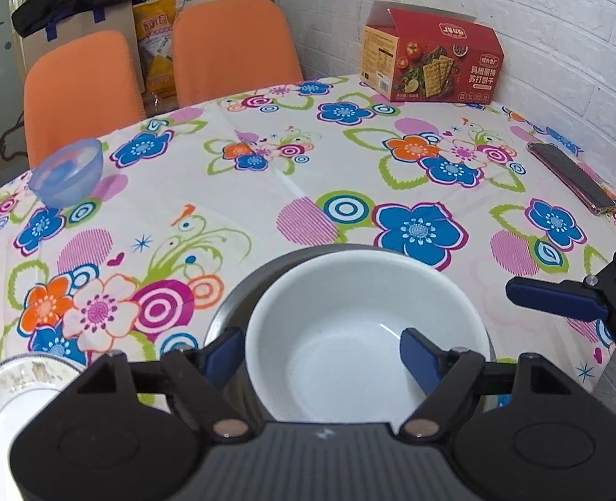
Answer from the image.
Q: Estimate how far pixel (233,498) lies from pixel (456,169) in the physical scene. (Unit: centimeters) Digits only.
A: 37.3
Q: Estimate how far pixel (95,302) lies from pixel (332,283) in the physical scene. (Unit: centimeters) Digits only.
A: 18.5
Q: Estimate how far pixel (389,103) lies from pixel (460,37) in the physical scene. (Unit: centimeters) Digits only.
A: 17.7
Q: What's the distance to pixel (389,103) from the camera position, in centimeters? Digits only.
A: 46.4
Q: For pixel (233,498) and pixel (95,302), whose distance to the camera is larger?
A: pixel (95,302)
